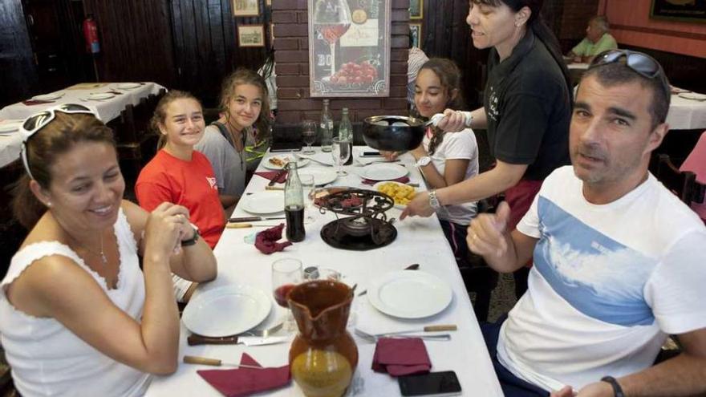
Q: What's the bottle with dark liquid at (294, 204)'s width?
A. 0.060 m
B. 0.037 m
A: A
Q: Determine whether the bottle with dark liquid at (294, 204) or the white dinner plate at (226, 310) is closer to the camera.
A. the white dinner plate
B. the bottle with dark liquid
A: A
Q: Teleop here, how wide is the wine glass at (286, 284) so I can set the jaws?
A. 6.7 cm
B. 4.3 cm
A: A
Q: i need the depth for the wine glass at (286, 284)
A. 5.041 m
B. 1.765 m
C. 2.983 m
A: B
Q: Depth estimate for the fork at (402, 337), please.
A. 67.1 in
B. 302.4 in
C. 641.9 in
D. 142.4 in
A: A
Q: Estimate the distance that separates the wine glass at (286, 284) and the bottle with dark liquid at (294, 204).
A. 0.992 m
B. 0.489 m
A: B
